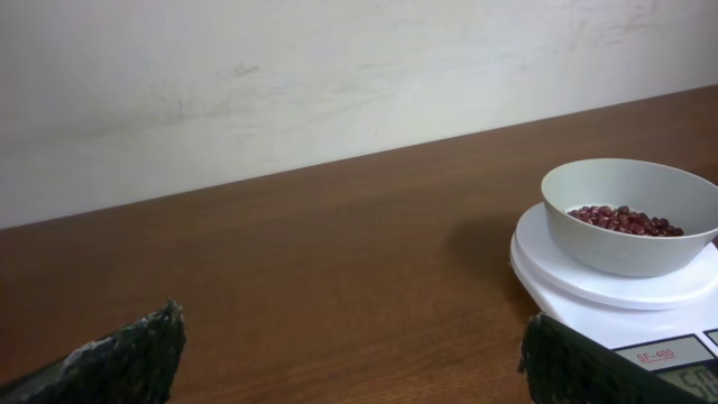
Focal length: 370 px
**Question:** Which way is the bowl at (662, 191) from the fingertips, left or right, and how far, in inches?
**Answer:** right: 10.0

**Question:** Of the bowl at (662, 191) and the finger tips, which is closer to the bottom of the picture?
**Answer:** the finger tips

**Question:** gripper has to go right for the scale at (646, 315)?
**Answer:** yep

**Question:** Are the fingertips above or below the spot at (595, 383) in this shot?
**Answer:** above

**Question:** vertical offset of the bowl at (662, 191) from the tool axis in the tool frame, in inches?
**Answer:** down: 2.0

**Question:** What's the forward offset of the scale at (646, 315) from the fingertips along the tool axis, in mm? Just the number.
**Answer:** 123

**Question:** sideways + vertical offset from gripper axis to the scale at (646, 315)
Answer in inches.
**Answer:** right: 8.0, down: 4.4

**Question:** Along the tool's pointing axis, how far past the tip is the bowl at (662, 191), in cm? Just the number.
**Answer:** 20.5

